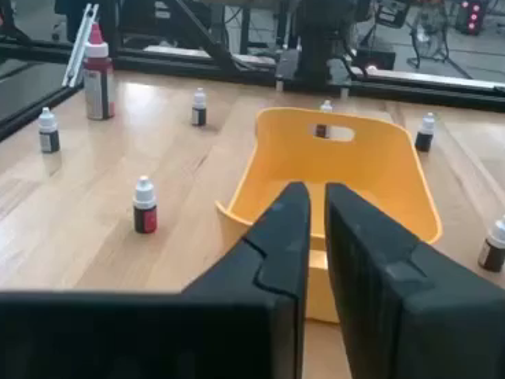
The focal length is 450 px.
the yellow tray seen at (365, 158) camera depth: 0.438 m
the yellow tray seen at (365, 158) L/R: right
